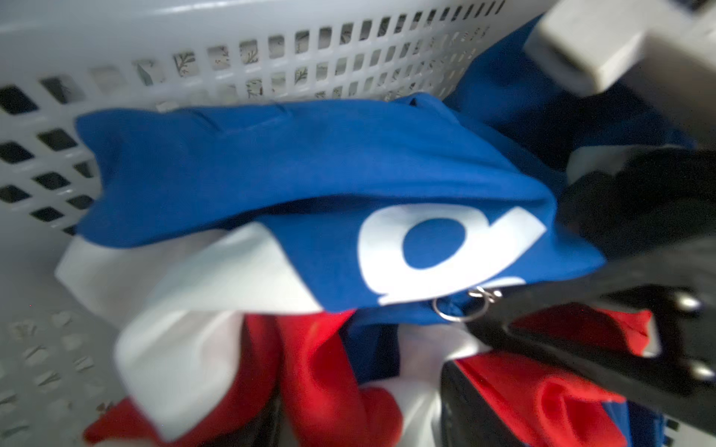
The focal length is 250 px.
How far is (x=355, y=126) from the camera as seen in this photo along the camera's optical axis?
0.067m

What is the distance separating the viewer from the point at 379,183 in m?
0.062

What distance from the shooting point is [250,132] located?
0.207ft

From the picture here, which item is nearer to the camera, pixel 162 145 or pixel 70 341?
pixel 162 145

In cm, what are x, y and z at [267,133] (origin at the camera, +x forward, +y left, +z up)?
(6.3, 2.3, 2.1)

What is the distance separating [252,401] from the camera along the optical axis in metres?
0.069

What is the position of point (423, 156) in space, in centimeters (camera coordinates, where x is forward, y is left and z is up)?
(6.5, -1.7, 1.6)

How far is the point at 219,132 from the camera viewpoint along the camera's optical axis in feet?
0.203

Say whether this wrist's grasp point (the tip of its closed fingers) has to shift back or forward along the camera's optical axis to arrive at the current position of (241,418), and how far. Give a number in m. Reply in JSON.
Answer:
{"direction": "back", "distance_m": 0.032}

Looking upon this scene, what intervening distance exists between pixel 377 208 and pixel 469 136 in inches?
1.61

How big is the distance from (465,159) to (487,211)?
15 mm

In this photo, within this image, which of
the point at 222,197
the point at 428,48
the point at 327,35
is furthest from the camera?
the point at 428,48

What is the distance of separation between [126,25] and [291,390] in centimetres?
9.4

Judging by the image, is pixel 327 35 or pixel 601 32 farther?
pixel 327 35

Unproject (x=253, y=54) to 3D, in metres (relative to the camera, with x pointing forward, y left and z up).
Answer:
(0.092, 0.038, 0.058)

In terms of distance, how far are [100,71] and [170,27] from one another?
22 millimetres

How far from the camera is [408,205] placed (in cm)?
6.4

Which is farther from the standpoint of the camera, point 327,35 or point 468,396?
point 327,35

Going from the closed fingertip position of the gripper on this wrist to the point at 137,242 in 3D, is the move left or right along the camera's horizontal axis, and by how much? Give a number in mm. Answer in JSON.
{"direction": "left", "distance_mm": 50}

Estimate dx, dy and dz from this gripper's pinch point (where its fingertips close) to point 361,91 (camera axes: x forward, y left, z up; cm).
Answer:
(4.5, -0.2, 12.0)

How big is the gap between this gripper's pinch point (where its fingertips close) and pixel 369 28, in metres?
0.130

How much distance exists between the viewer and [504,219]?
0.218ft

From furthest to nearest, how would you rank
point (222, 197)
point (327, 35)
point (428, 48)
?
point (428, 48)
point (327, 35)
point (222, 197)

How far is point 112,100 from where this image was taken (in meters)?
0.072

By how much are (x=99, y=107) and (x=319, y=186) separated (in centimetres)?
7.0

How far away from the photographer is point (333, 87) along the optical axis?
12.5 cm

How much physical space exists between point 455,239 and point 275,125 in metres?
0.053
